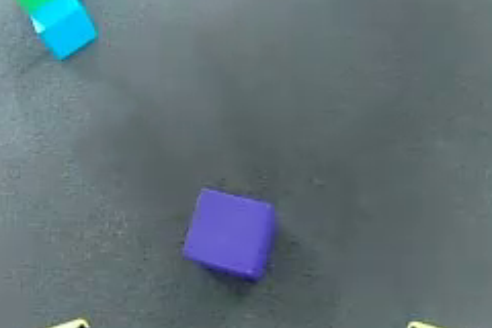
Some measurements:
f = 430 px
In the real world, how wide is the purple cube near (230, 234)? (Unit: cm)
3.5 centimeters
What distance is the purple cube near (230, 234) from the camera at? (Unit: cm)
17.3 centimeters
